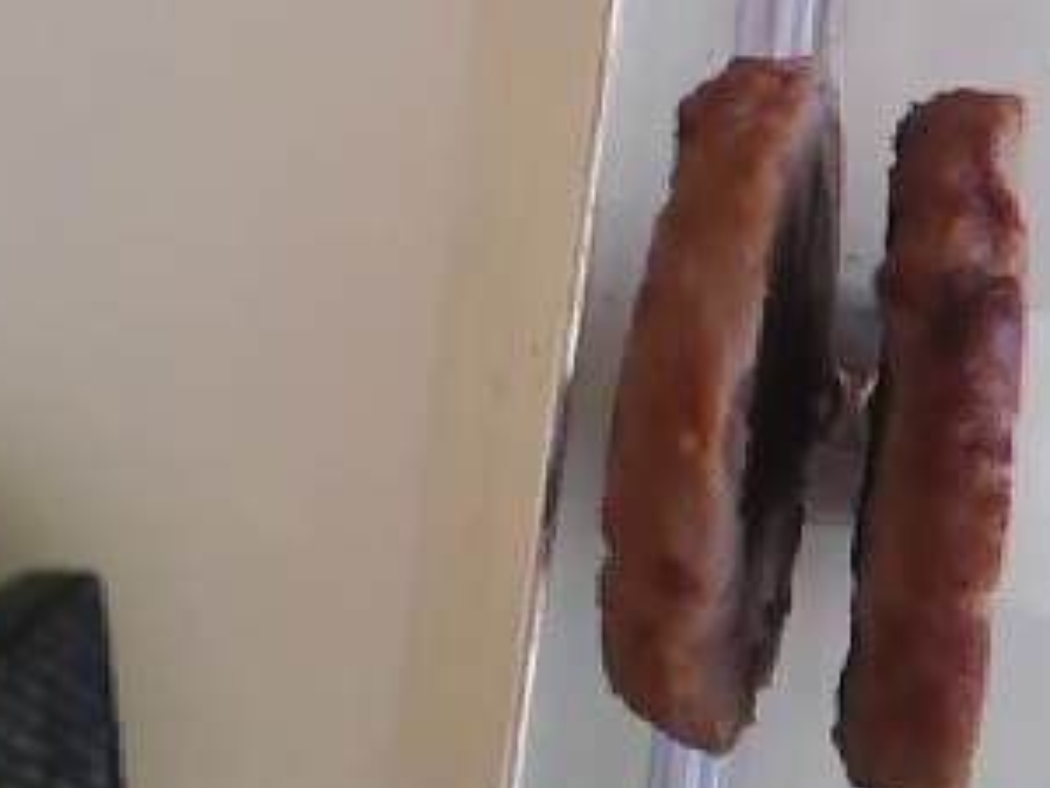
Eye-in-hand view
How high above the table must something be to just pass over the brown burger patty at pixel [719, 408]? 9.5 cm
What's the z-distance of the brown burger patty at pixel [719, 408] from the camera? 18.2 cm
